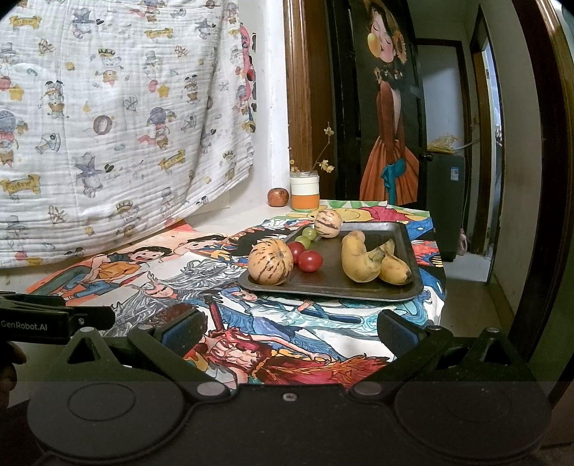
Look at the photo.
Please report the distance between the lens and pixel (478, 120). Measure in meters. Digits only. 1.82
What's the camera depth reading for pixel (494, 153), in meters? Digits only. 1.78
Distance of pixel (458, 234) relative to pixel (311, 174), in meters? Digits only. 1.71
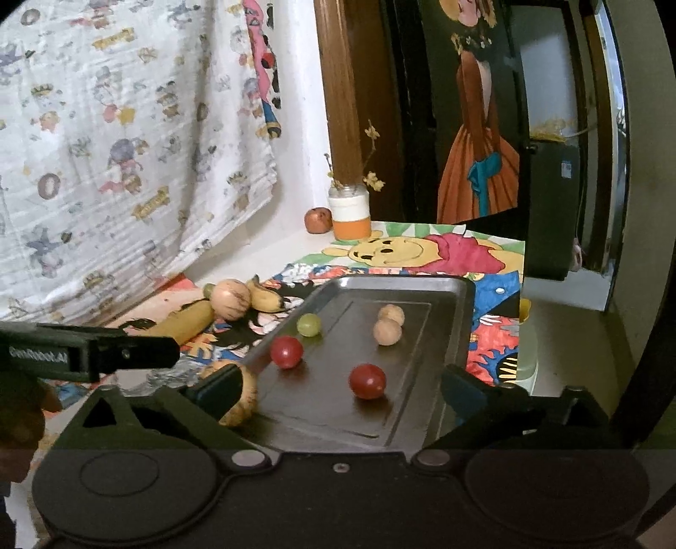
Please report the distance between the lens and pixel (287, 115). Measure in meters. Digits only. 0.64
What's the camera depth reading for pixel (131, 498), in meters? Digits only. 0.03
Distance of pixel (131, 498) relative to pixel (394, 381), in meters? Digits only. 0.24
